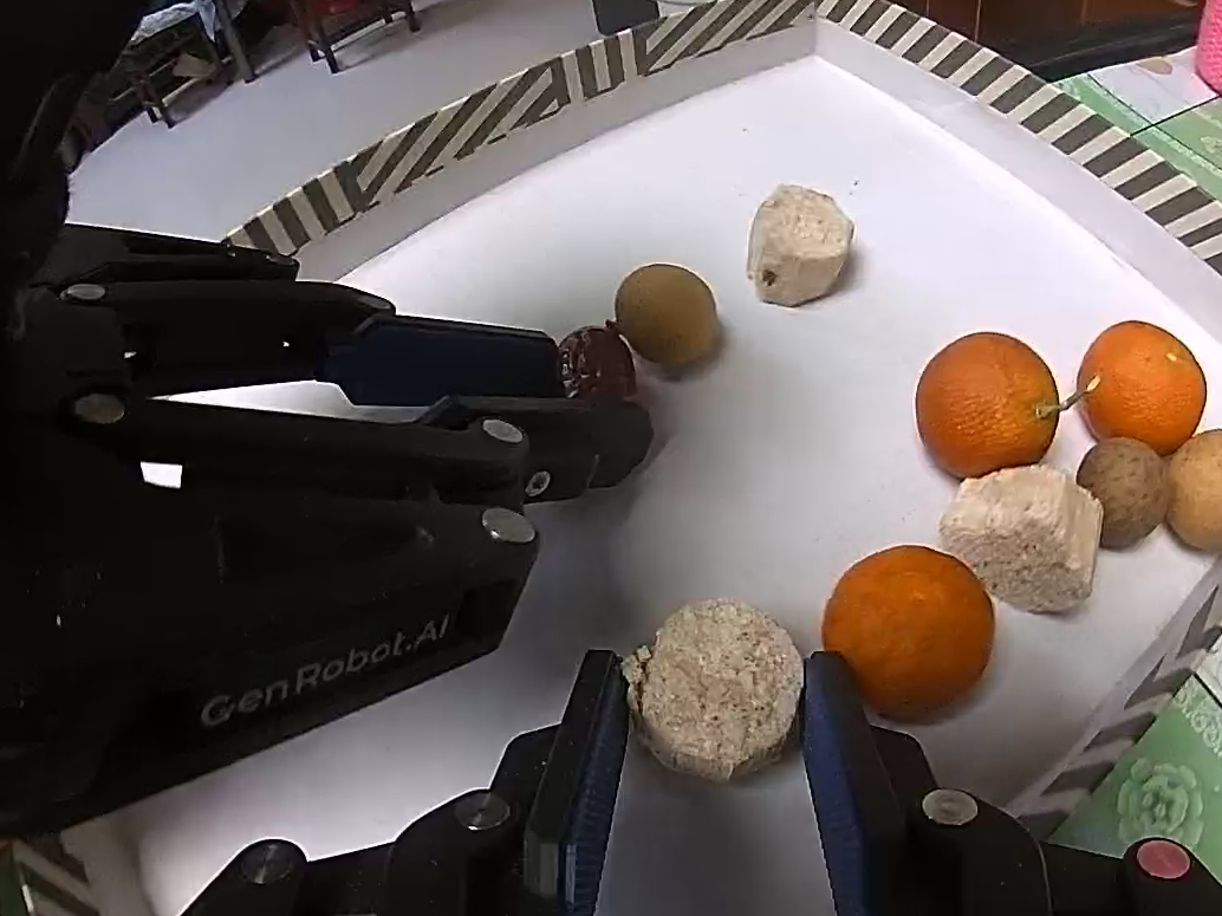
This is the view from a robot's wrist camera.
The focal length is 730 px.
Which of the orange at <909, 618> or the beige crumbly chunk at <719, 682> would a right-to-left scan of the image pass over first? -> the orange
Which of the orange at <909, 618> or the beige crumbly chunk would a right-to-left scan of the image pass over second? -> the beige crumbly chunk
